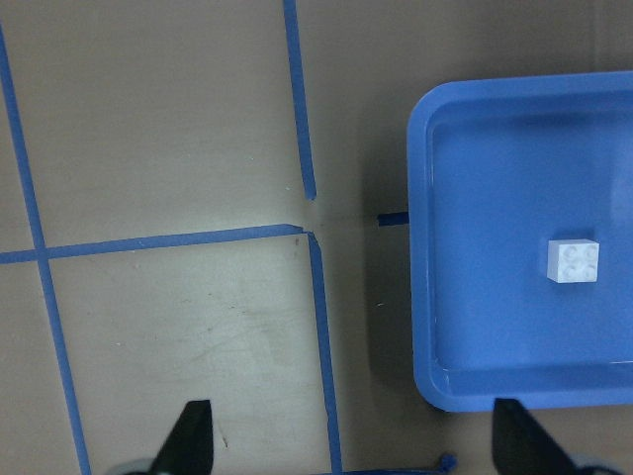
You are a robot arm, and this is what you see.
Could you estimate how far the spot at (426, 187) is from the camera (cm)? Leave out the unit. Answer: 35.4
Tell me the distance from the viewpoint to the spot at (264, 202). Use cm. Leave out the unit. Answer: 39.0
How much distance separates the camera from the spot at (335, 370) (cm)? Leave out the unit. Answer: 41.4
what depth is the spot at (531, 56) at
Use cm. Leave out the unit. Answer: 36.5
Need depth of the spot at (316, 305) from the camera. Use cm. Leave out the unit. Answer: 40.4
